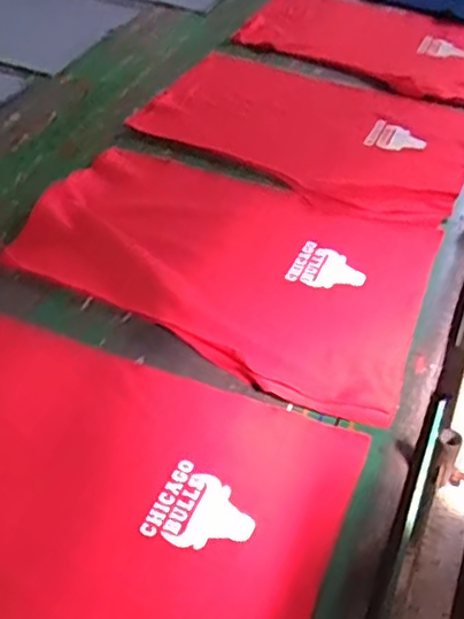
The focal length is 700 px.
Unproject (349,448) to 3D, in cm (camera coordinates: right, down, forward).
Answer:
(11.1, 13.1, 65.3)

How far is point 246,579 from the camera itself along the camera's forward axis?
0.549 meters

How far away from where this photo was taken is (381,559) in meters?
0.573

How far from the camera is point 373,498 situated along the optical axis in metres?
0.613

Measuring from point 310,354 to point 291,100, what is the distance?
0.529 m

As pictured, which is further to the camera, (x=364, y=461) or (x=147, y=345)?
(x=147, y=345)

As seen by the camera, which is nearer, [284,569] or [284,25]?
[284,569]

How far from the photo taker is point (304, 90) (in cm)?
114.0

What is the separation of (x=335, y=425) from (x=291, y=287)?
20.3cm

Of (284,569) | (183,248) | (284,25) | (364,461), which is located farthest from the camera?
(284,25)

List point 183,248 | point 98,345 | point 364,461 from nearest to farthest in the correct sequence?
point 364,461 < point 98,345 < point 183,248

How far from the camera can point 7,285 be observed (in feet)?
2.562

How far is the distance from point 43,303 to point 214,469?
28.0cm

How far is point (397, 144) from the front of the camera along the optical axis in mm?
1068

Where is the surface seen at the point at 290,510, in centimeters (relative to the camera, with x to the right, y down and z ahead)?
(5.1, 17.5, 60.1)

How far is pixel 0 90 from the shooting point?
3.625 ft

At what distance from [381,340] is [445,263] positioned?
16.5 cm

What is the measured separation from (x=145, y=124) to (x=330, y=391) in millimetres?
560

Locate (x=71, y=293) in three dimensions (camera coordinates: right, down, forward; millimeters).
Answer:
(-175, -16, 777)

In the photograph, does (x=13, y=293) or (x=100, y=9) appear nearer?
(x=13, y=293)

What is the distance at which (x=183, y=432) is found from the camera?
0.652 meters

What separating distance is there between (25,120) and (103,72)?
0.174 m

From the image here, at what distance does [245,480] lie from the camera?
0.615m
